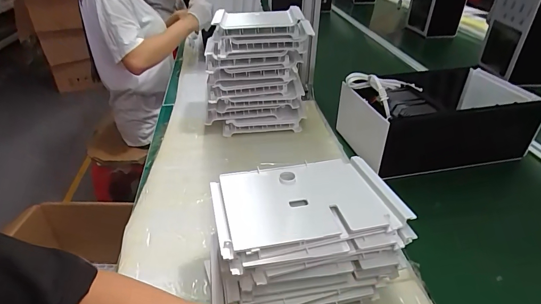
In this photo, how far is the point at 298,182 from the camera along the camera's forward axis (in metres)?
0.42

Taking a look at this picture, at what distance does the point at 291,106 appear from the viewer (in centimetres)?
79.7

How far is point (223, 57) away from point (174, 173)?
0.872 feet

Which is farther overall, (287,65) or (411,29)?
(411,29)

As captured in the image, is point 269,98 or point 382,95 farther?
point 269,98

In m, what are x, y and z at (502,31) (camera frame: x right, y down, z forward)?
(0.724, -0.377, 1.105)

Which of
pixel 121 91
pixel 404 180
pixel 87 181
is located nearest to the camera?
pixel 404 180

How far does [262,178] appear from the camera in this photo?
1.397 feet

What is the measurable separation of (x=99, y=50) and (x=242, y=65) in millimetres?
636

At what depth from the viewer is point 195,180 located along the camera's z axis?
65.5cm

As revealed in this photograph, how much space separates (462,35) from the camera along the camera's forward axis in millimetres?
1554

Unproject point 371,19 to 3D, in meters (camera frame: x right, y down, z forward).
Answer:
(0.629, -0.827, 2.179)

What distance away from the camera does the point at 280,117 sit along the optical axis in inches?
31.75

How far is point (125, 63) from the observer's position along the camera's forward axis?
1.02 meters

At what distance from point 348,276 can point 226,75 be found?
1.657 ft

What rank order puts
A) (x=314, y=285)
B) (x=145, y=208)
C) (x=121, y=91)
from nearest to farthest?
(x=314, y=285)
(x=145, y=208)
(x=121, y=91)

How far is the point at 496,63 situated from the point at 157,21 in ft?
3.82

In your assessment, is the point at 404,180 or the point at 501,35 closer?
the point at 404,180

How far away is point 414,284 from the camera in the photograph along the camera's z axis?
0.47 metres

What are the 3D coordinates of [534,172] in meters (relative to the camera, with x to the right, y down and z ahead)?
(0.530, 0.041, 0.711)

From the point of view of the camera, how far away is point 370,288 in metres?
0.41

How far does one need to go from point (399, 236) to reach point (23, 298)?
0.36m

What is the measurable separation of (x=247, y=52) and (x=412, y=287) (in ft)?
1.73
